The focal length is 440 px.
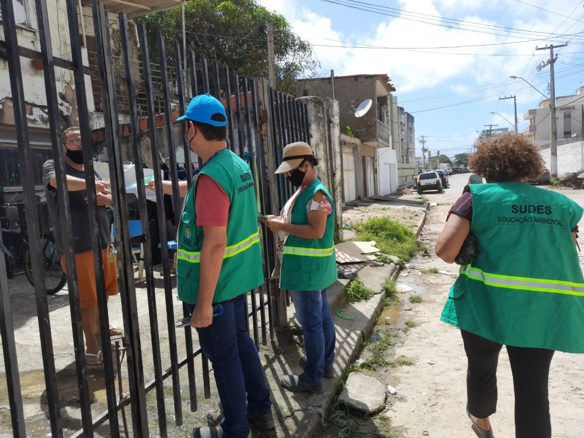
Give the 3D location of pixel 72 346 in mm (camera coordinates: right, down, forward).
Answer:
(-1933, 1117, 3836)

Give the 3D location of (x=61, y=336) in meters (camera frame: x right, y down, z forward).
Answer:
(-2.18, 1.11, 4.11)

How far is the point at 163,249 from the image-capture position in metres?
2.39

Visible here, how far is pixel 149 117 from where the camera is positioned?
227 cm

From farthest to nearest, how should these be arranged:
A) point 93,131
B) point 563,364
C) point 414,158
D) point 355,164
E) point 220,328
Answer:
point 414,158
point 355,164
point 93,131
point 563,364
point 220,328

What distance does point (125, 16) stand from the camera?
6.86 ft

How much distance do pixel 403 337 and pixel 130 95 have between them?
3.72m

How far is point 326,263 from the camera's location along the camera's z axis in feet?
9.93

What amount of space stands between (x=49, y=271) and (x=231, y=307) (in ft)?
15.9

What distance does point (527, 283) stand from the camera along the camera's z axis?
2143mm

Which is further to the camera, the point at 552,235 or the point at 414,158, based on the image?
the point at 414,158

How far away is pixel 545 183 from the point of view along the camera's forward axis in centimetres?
2758

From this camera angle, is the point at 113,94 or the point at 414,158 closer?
the point at 113,94

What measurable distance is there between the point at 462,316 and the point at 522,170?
0.83m

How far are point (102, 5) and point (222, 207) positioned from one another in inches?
40.8

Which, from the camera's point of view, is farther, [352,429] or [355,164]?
[355,164]

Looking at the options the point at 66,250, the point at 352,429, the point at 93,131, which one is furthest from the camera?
the point at 93,131

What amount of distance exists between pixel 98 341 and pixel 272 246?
1.70 metres

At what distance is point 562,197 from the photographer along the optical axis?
2.18 metres

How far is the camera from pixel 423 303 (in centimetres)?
581

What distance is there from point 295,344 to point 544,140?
6364 cm

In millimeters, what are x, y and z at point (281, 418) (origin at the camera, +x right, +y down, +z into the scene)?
(-64, 1251, 2736)

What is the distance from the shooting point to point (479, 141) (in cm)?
259
